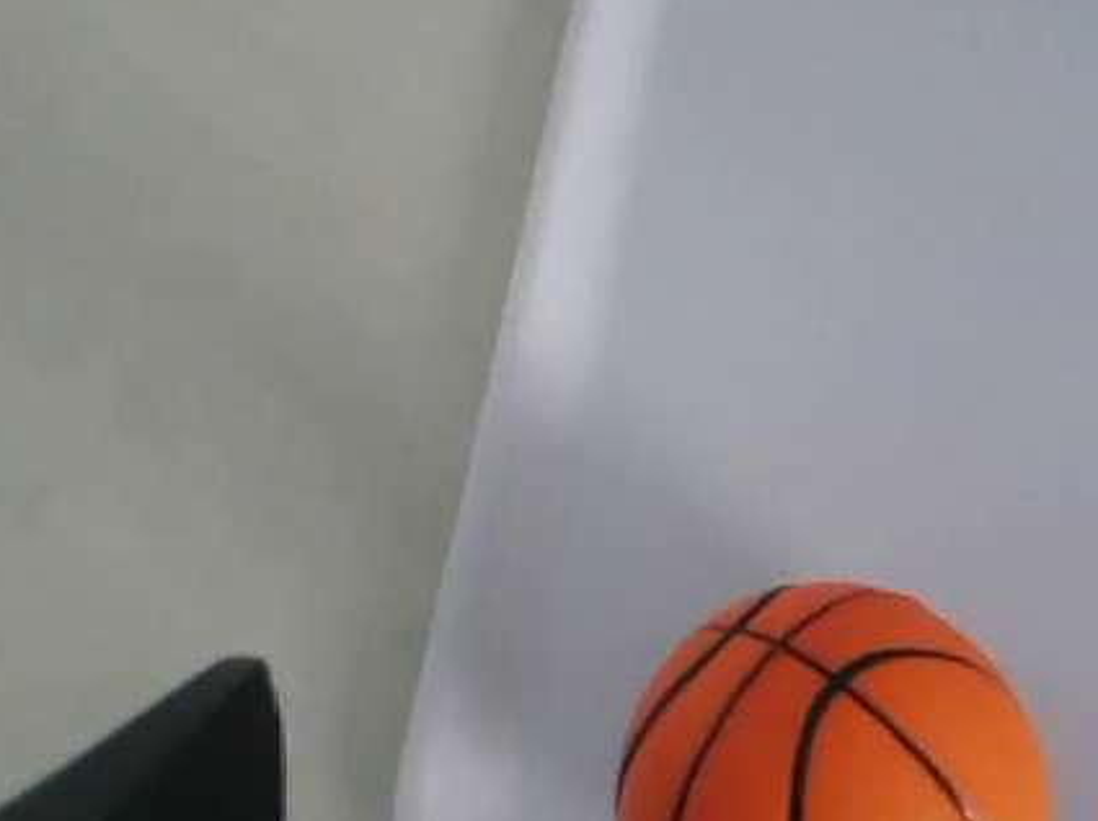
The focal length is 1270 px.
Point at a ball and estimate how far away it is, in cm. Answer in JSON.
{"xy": [833, 809], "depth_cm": 14.5}
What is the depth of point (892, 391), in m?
0.24
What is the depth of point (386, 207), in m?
0.30
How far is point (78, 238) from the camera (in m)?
0.32
